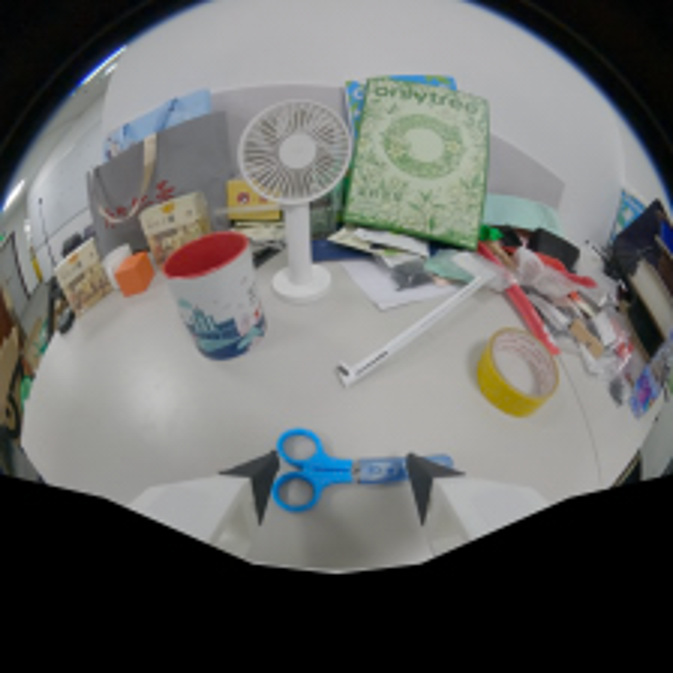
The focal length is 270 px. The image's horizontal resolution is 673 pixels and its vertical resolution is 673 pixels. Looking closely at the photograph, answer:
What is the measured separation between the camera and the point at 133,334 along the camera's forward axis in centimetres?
25.9

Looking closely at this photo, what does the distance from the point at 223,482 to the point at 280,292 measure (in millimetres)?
232

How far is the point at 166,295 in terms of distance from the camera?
12.32 inches

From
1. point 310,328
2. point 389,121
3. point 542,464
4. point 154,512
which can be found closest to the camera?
point 154,512

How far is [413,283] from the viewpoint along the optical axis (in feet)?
1.027

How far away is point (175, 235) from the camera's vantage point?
322 mm

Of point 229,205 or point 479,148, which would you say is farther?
point 229,205

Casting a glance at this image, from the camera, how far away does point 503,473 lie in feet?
0.511

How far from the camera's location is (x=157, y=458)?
16.1cm

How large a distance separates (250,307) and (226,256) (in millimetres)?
64

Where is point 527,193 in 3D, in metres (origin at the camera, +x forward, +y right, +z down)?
(0.430, 0.464, -0.353)

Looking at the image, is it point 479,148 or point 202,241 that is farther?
point 479,148

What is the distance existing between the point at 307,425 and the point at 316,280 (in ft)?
0.572

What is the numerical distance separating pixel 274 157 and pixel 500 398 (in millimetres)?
290

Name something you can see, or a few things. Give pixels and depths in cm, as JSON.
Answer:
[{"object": "white table", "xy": [136, 407], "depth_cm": 19.2}, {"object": "green box", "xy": [425, 157], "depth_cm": 30.3}, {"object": "white tube", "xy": [413, 334], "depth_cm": 23.6}, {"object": "red-rimmed mug", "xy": [217, 292], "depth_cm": 18.2}, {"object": "small white fan", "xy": [295, 166], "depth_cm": 20.1}]

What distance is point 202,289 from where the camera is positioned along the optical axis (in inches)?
6.89

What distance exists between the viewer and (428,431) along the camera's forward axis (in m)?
0.188

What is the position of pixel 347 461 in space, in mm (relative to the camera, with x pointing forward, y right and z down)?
(165, 7, 84)
